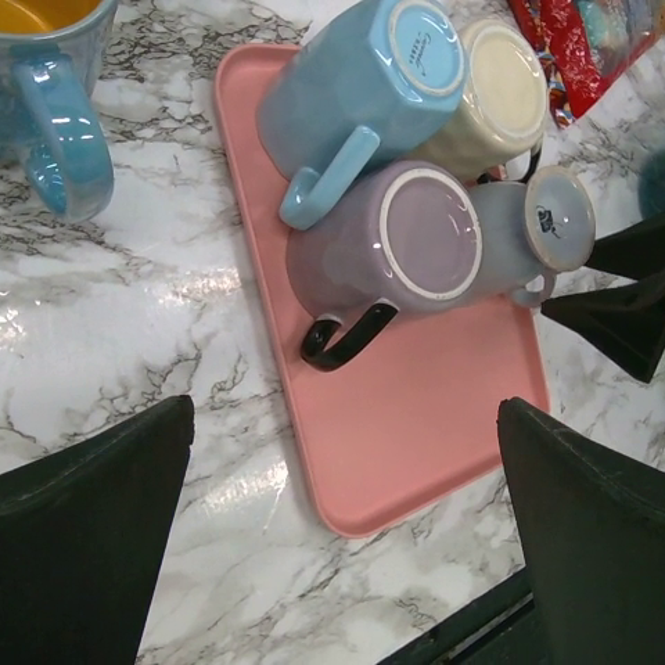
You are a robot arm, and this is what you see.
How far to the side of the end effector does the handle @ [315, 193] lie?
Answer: From here, 0.020 meters to the left.
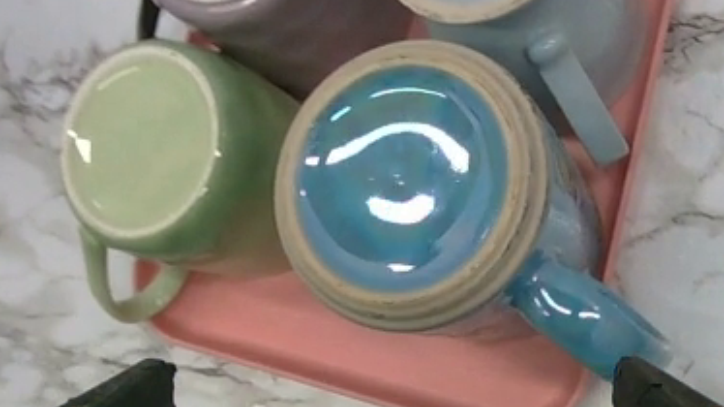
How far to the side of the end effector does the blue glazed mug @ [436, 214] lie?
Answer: From here, 0.011 meters to the right.
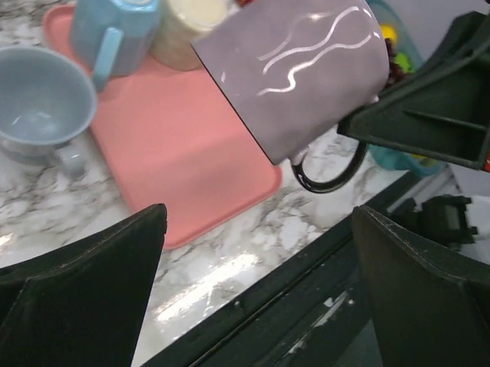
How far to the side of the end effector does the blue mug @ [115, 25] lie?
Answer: From here, 0.148 meters to the left.
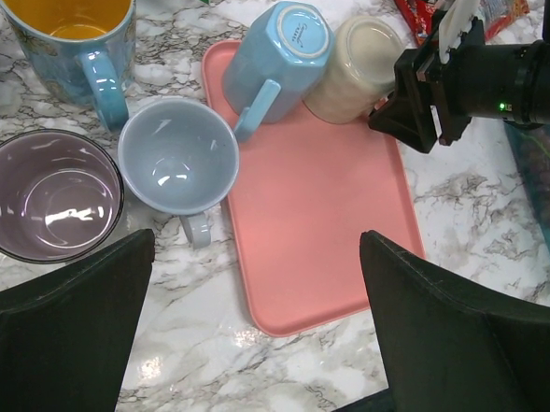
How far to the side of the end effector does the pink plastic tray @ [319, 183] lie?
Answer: From here, 0.060 meters to the right.
